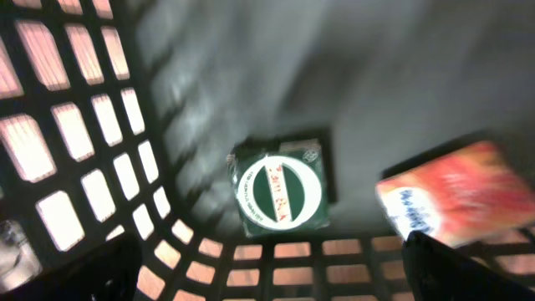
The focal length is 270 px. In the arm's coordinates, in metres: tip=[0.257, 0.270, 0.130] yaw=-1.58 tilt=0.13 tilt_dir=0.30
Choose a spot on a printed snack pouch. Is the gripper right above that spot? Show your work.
Printed snack pouch: at (460, 199)
Spot straight below the gripper: (274, 160)
Error right in the picture ≈ 0.112 m
Error up in the picture ≈ -0.015 m
Picture right, in the arm's axes = (cos(yaw), sin(yaw)) = (cos(-1.58), sin(-1.58)) = (-0.009, -1.000)
Picture up, in the arm's axes = (-sin(yaw), cos(yaw)) = (1.000, -0.009)
Move = error right * picture right + error up * picture up = 0.112 * (-0.009, -1.000) + (-0.015) * (1.000, -0.009) = (-0.016, -0.112) m
New position = tip + move = (0.257, 0.270) + (-0.016, -0.112) = (0.241, 0.158) m
Length of the move = sqrt((-0.016)^2 + (-0.112)^2) = 0.113 m
Lined up (within 0.02 m)? 0.113 >= 0.02, so no
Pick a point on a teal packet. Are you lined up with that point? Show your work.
Teal packet: at (277, 176)
Spot straight below the gripper: (274, 160)
Error right in the picture ≈ 0.003 m
Error up in the picture ≈ -0.011 m
Picture right, in the arm's axes = (cos(yaw), sin(yaw)) = (cos(-1.58), sin(-1.58)) = (-0.009, -1.000)
Picture up, in the arm's axes = (-sin(yaw), cos(yaw)) = (1.000, -0.009)
Move = error right * picture right + error up * picture up = 0.003 * (-0.009, -1.000) + (-0.011) * (1.000, -0.009) = (-0.011, -0.003) m
New position = tip + move = (0.257, 0.270) + (-0.011, -0.003) = (0.246, 0.267) m
Length of the move = sqrt((-0.011)^2 + (-0.003)^2) = 0.011 m
Lined up (within 0.02 m)? 0.011 < 0.02, so yes
